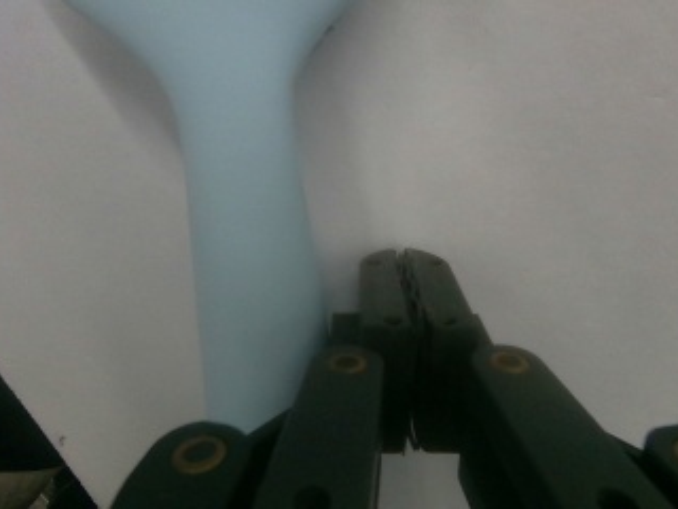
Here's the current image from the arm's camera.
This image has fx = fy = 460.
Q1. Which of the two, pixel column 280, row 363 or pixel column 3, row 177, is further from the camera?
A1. Pixel column 3, row 177.

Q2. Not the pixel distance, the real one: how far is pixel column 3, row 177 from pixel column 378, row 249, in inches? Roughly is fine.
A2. 4 inches.

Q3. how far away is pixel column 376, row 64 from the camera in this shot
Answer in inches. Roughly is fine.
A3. 4 inches.

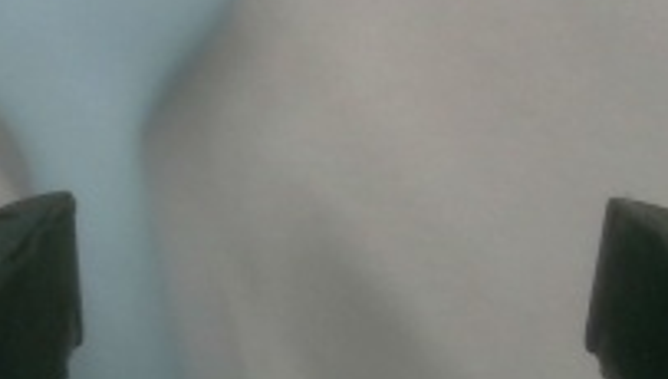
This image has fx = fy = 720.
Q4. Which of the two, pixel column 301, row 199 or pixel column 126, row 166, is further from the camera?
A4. Pixel column 301, row 199.

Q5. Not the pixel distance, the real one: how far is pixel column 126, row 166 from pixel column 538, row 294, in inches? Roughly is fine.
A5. 4 inches.

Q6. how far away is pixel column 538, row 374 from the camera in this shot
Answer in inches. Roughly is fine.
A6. 6 inches.

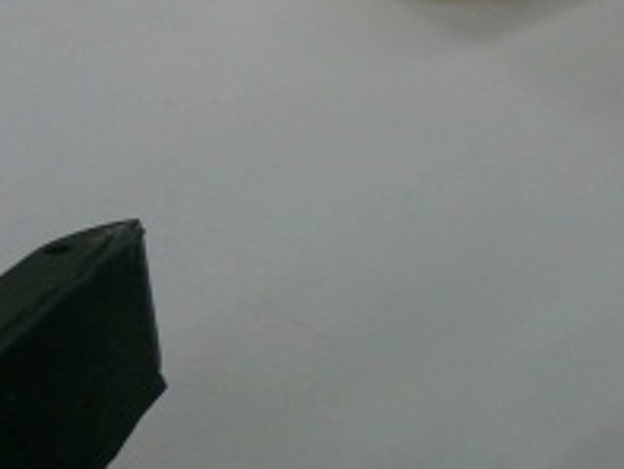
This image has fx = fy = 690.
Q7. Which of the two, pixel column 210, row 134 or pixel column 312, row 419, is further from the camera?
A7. Pixel column 210, row 134.

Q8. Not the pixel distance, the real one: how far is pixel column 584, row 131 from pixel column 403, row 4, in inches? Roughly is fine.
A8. 4 inches.

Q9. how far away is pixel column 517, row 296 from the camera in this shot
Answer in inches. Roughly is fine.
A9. 7 inches.

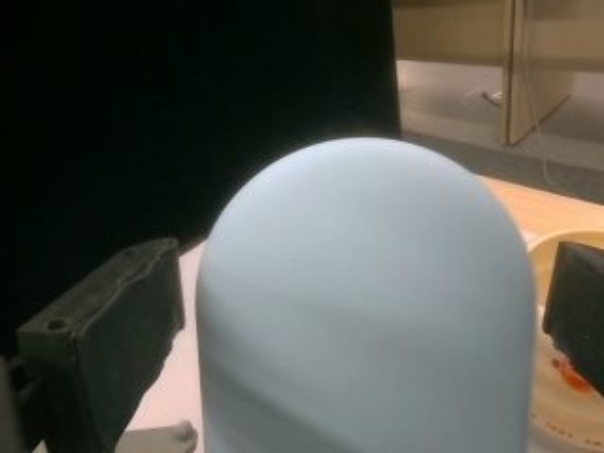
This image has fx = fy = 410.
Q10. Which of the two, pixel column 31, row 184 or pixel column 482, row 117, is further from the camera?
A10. Pixel column 482, row 117.

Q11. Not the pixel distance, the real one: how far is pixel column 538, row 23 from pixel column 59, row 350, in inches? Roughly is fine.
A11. 71 inches.

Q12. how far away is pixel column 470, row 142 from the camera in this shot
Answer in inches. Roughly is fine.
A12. 74 inches.

